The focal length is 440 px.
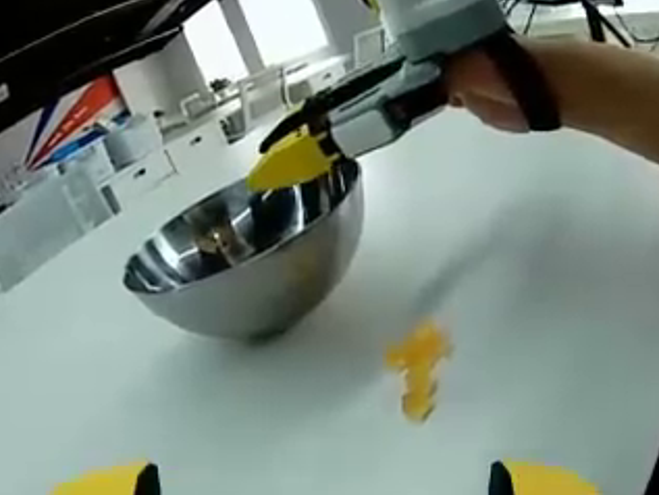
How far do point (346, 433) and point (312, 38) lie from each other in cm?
550.0

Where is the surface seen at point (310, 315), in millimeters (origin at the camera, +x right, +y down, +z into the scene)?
(-15, 53, 347)

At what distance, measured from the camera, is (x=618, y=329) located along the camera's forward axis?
211mm

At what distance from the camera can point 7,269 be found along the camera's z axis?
44.06 inches

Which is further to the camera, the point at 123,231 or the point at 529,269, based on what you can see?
the point at 123,231

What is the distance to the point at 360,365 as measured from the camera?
0.905ft

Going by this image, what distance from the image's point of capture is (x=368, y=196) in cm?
52.3

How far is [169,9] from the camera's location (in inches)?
214.10

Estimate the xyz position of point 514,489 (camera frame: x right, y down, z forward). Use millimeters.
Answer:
(45, 58, 88)

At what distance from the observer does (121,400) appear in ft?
1.092

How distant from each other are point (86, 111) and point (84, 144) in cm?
535.2

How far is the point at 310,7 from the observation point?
4.810 meters

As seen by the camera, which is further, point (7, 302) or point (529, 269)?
point (7, 302)

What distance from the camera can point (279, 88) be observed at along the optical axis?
112.87 inches

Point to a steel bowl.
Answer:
(248,256)

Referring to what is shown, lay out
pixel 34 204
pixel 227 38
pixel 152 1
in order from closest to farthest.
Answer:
pixel 34 204 → pixel 152 1 → pixel 227 38

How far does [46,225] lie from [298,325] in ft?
4.221

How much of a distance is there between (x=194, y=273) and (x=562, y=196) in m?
0.336
